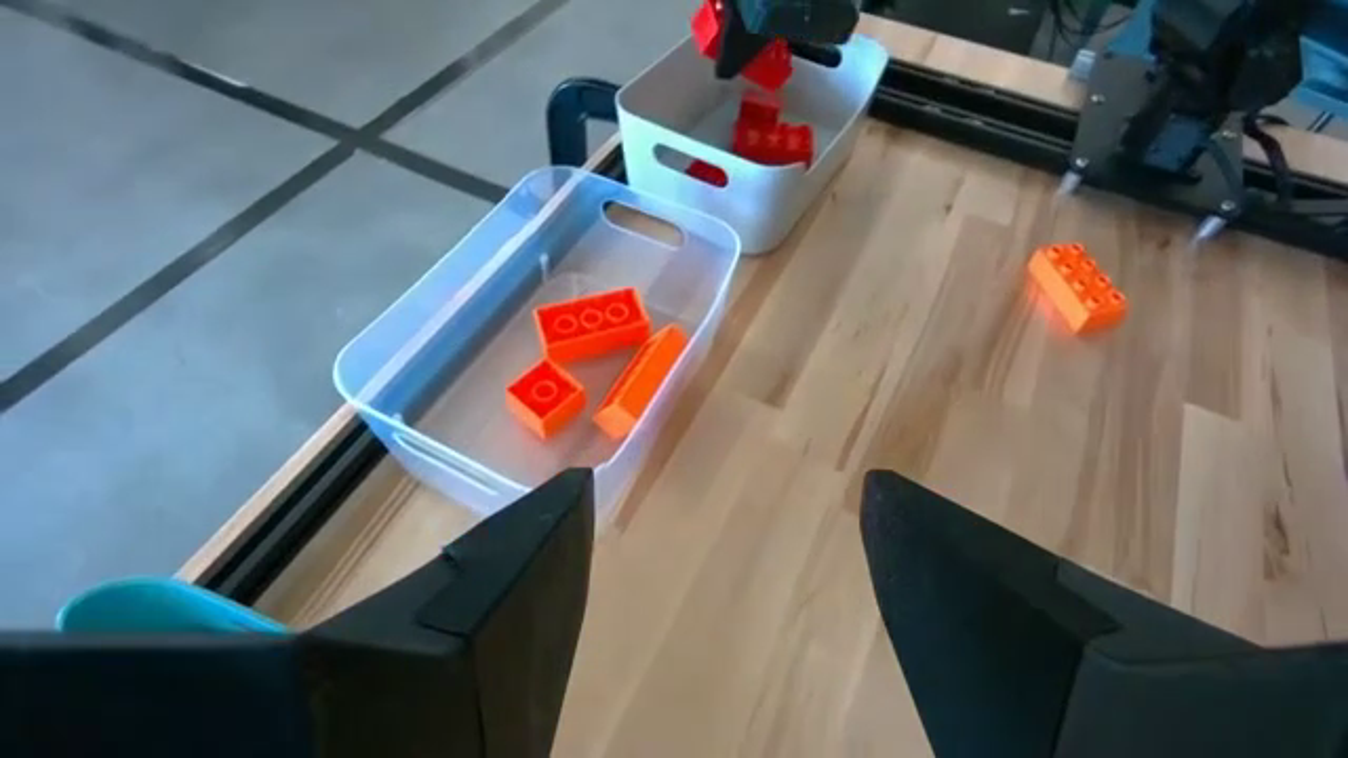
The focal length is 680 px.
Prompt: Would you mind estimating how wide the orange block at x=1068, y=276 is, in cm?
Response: 3.9 centimetres

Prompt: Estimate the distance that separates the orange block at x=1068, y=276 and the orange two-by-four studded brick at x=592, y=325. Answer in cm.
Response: 32.7 centimetres

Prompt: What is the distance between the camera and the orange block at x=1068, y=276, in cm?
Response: 46.5 centimetres

